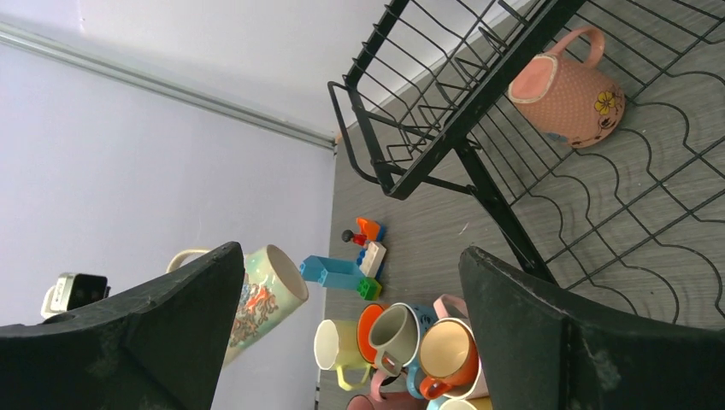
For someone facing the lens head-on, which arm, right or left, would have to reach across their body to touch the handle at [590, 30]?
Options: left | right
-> right
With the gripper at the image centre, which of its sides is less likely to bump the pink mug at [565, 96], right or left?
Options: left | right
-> left
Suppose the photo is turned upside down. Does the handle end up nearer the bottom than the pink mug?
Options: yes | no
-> yes
